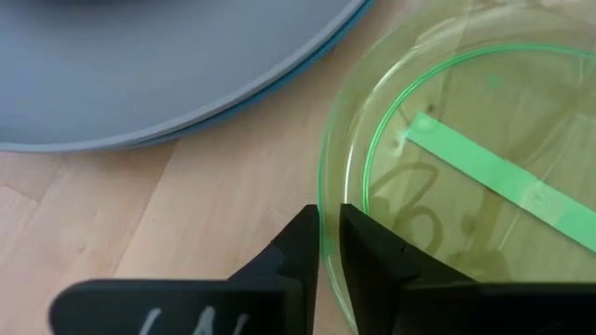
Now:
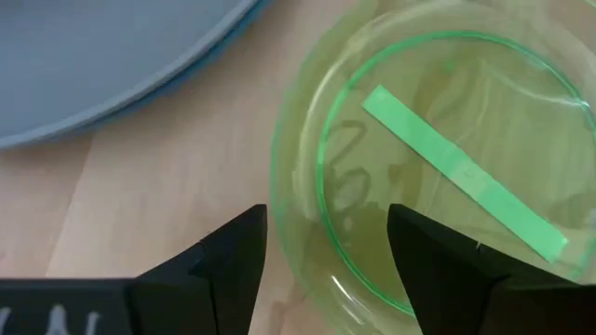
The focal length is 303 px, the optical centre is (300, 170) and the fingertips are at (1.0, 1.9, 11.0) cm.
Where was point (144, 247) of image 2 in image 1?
[208, 256]
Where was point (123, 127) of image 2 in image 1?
[202, 138]
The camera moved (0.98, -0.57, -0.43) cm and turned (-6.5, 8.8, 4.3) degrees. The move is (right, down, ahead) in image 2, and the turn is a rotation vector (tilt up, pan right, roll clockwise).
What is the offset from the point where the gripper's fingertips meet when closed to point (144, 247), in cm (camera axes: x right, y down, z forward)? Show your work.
Same point in image 1: (208, 256)
Lens distortion: small
With the camera's turn undone = (208, 256) rotated by (6.5, -8.8, -4.3) degrees = (163, 232)
Parallax in x = 163 − 144 = 19 px
Pixels from centre = 163 − 300 = -137 px
Depth = (focal length × move right − pixels from centre × move ahead) / parallax = (303 × 0.98 − (-137) × (-0.43)) / 19 = (296.94 − 58.91) / 19 = 238.03 / 19 = 12.5 cm
Right of the camera = (x − centre x) × depth / focal length = (144 − 300) × 12.5 / 303 = -6.4 cm
Down from the camera = (y − centre y) × depth / focal length = (247 − 170) × 12.5 / 303 = 3.2 cm
Offset = (right, down, depth) − fingertips = (-6.4, 3.2, 12.5) − (1.0, 1.9, 11.0) = (-7.4, 1.3, 1.5) cm
Is that point where the fingertips would close? no
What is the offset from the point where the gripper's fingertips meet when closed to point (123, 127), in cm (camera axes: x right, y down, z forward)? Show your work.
Same point in image 1: (202, 138)
Lens distortion: small
With the camera's turn undone = (202, 138) rotated by (6.5, -8.8, -4.3) degrees = (141, 109)
Parallax in x = 141 − 123 = 18 px
Pixels from centre = 141 − 300 = -159 px
Depth = (focal length × move right − pixels from centre × move ahead) / parallax = (303 × 0.98 − (-159) × (-0.43)) / 18 = (296.94 − 68.37) / 18 = 228.57 / 18 = 12.7 cm
Right of the camera = (x − centre x) × depth / focal length = (123 − 300) × 12.7 / 303 = -7.4 cm
Down from the camera = (y − centre y) × depth / focal length = (127 − 170) × 12.7 / 303 = -1.8 cm
Offset = (right, down, depth) − fingertips = (-7.4, -1.8, 12.7) − (1.0, 1.9, 11.0) = (-8.4, -3.7, 1.7) cm
Is that point where the fingertips would close? no
